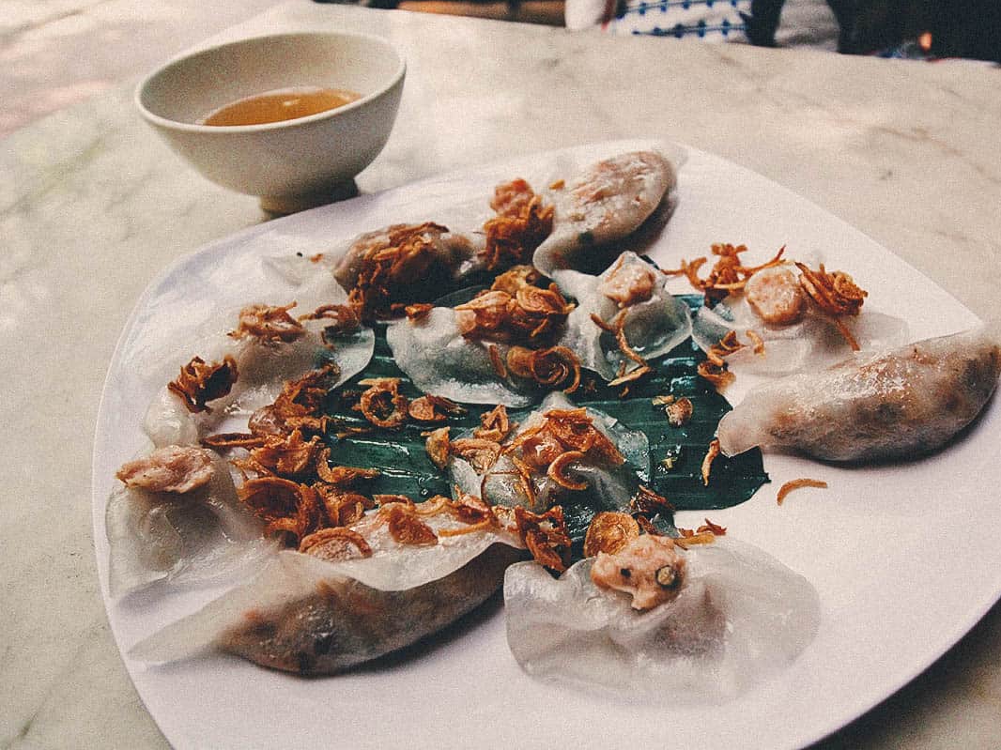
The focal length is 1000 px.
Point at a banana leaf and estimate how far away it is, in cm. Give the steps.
Pixel: (592, 393)
Edge pixels: (339, 427), (762, 457)
Size in pixels = √((762 − 339)² + (457 − 427)²) = 424 px
True size ≈ 11.0 cm
Distance from the camera = focal length × true size ÷ size in pixels = 1000 × 11.0 ÷ 424 = 25.9 cm
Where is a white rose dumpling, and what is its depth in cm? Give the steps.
Pixel: (667, 635)
Edge pixels: (507, 631), (818, 618)
Size in pixels = √((818 − 507)² + (631 − 618)²) = 311 px
True size ≈ 6.6 cm
Distance from the camera = focal length × true size ÷ size in pixels = 1000 × 6.6 ÷ 311 = 21.2 cm
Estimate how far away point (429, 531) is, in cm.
22.4
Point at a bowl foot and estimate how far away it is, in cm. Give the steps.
Pixel: (308, 198)
Edge pixels: (261, 207), (359, 189)
Size in pixels = √((359 − 261)² + (207 − 189)²) = 100 px
True size ≈ 3.4 cm
Distance from the camera = focal length × true size ÷ size in pixels = 1000 × 3.4 ÷ 100 = 34.0 cm
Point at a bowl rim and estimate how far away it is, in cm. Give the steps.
Pixel: (266, 125)
Edge pixels: (133, 102), (406, 65)
Size in pixels = √((406 − 133)² + (102 − 65)²) = 275 px
True size ≈ 8.9 cm
Distance from the camera = focal length × true size ÷ size in pixels = 1000 × 8.9 ÷ 275 = 32.4 cm
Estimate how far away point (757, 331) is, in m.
0.282
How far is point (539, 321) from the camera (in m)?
0.284
